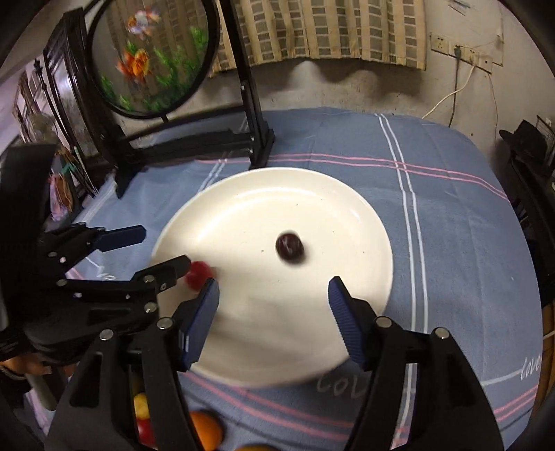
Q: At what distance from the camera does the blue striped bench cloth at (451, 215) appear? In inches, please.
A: About 7.9 in.
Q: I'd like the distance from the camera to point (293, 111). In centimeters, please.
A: About 45.4 cm.
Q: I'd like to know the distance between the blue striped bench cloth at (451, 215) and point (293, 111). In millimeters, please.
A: About 404 mm.
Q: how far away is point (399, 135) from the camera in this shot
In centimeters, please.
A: About 31.6 cm.
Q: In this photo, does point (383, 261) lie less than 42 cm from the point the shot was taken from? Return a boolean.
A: True
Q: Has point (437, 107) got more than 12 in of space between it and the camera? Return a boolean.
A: True
